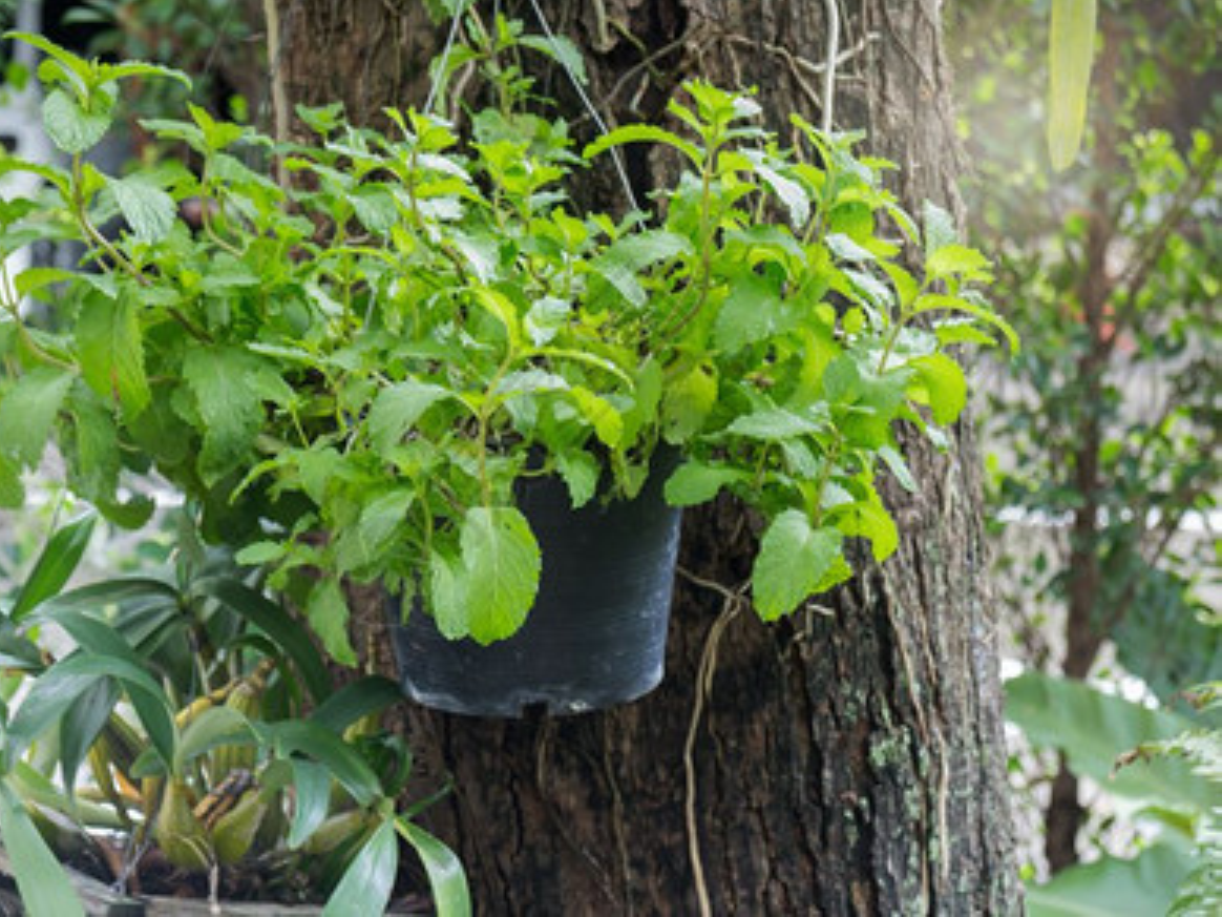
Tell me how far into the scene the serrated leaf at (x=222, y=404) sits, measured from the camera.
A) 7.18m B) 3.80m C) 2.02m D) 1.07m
D)
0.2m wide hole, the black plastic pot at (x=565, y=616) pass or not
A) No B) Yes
B)
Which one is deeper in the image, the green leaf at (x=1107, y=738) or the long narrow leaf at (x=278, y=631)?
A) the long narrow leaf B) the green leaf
B)
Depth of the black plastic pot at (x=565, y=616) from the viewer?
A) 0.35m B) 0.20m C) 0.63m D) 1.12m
D)
